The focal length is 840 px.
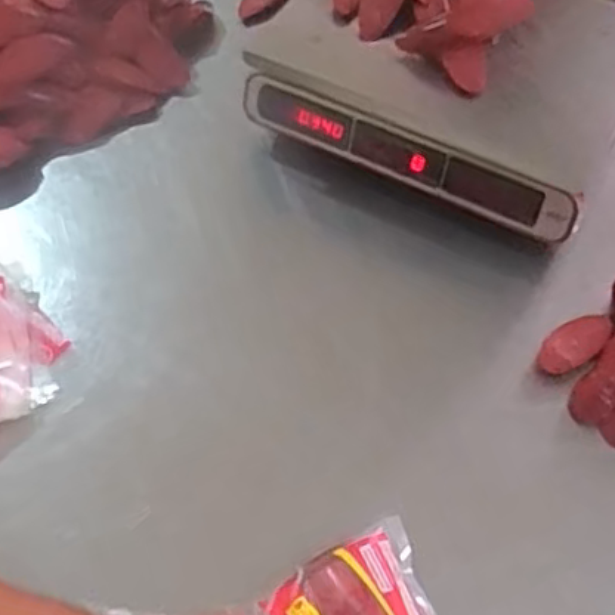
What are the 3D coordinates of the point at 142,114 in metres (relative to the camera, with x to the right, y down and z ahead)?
(-0.176, -0.206, 0.887)

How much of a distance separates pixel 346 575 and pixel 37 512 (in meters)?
0.246

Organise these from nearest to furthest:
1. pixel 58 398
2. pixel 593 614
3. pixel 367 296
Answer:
pixel 593 614, pixel 58 398, pixel 367 296

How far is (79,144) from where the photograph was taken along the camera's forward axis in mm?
861

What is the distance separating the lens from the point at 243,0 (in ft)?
3.281

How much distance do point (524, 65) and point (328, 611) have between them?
503 mm

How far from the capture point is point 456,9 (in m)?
0.772

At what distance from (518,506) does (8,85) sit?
63.4 cm

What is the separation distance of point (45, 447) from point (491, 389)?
0.370m

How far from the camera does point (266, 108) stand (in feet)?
2.741

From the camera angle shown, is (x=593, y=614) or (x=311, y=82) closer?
(x=593, y=614)

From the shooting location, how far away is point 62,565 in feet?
2.049

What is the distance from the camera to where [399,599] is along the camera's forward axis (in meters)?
0.575

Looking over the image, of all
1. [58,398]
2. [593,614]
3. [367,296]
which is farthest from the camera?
[367,296]

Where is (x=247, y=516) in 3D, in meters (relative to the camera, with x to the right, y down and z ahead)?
(-0.046, 0.162, 0.659)

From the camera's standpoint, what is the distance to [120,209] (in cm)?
82.8

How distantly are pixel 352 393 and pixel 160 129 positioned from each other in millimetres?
370

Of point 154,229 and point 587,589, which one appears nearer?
point 587,589

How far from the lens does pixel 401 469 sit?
2.231 feet

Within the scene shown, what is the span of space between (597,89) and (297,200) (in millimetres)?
305

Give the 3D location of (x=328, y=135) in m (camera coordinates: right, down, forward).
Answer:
(0.021, -0.169, 0.815)

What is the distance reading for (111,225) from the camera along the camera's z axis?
0.812 meters

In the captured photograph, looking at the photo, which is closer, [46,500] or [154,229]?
[46,500]
